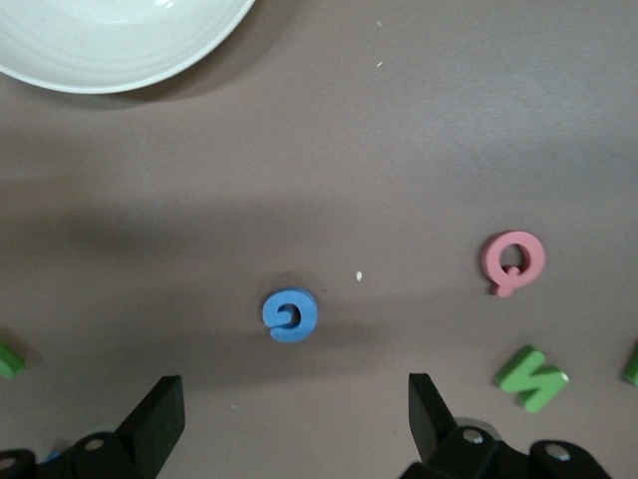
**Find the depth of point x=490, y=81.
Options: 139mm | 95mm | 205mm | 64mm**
205mm

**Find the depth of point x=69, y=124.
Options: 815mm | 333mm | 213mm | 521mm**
213mm

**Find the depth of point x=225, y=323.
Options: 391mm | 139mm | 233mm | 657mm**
233mm

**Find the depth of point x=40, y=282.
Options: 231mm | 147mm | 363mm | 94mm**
231mm

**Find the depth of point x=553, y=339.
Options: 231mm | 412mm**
231mm

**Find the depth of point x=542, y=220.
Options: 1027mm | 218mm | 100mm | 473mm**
218mm

